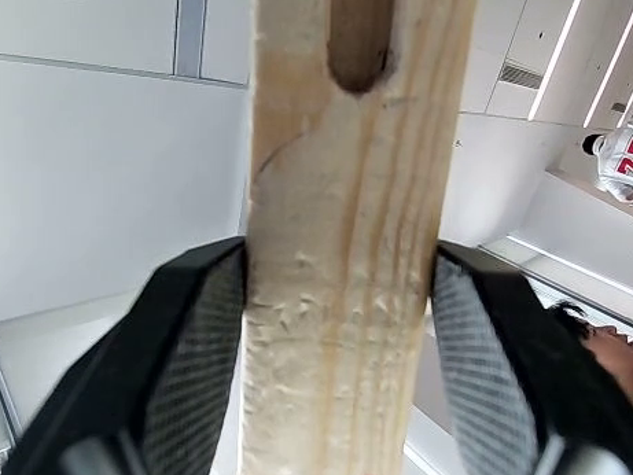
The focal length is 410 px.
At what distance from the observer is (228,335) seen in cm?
8.5

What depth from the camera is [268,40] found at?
7.8cm

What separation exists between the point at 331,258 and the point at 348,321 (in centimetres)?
1.6

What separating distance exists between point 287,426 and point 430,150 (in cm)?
7.3

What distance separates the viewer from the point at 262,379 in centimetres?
10.0

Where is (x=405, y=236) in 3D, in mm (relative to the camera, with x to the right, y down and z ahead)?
(19, 0, 86)

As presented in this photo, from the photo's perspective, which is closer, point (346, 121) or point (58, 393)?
point (58, 393)

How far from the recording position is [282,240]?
0.290ft

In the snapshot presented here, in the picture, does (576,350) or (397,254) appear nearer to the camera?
(576,350)

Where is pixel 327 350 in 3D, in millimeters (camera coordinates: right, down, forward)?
(3, 26, 95)

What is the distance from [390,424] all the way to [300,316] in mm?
35

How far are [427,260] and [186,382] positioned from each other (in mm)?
52

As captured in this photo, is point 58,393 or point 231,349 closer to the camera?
point 58,393

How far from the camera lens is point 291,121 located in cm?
8.1

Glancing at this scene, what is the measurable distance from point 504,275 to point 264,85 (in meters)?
0.056

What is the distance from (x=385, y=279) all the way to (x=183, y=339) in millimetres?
43

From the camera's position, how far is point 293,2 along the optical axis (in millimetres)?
76

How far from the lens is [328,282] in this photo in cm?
9.0

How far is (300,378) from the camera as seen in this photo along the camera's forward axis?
9.8 centimetres

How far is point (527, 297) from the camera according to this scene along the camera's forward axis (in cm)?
6.6

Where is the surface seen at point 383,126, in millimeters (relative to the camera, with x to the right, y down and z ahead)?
(13, -21, 80)
